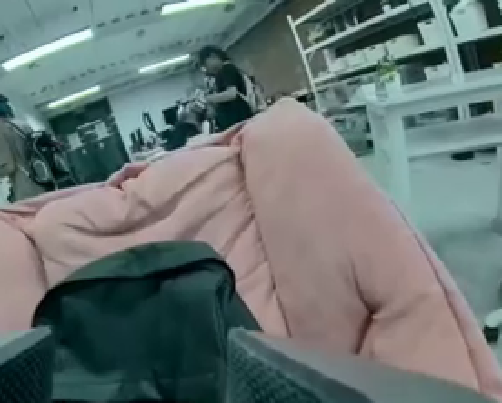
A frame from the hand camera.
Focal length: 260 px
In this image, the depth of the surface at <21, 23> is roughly 198.9 cm.
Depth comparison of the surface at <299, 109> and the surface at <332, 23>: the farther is the surface at <332, 23>.
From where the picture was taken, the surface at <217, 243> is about 40.2 cm away.
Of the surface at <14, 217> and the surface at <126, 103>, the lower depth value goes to the surface at <14, 217>.
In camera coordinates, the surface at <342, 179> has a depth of 35.8 cm.
